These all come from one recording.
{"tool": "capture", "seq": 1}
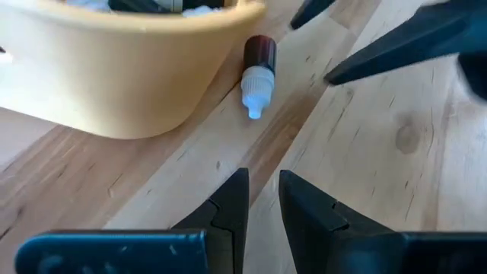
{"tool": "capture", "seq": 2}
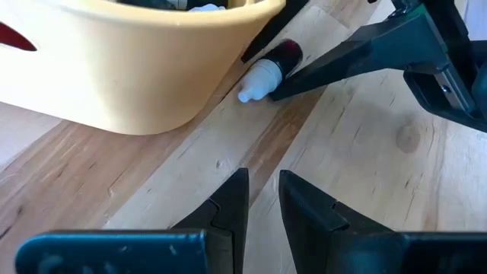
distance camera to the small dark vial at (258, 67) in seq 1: 13cm
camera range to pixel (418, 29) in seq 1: 11cm
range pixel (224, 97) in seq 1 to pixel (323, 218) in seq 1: 9cm
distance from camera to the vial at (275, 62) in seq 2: 14cm
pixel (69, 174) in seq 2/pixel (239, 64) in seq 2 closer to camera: pixel (69, 174) in seq 2
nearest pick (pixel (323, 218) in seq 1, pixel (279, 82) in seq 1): pixel (323, 218) in seq 1
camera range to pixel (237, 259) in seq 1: 7cm
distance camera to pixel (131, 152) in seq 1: 11cm
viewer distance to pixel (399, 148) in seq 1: 16cm
